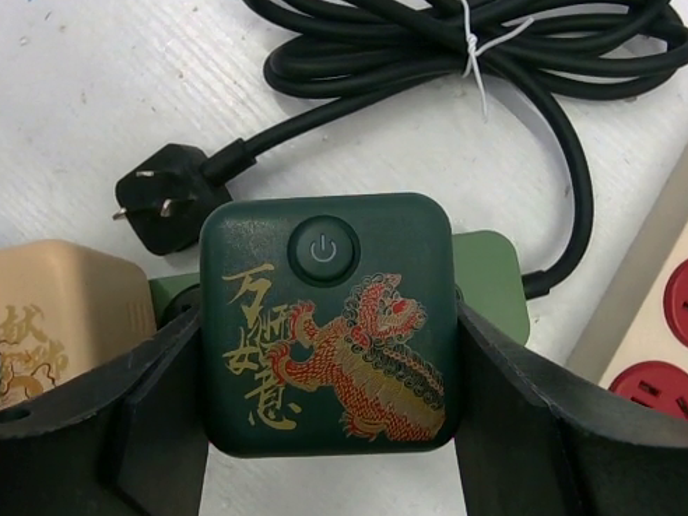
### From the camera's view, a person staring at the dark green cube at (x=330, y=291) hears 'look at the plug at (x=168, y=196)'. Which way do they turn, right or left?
left

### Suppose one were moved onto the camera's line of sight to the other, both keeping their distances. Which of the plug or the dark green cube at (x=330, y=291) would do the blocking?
the dark green cube

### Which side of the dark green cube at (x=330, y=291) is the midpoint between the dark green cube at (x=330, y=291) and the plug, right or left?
left

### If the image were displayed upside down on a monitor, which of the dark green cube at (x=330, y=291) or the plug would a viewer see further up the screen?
the dark green cube

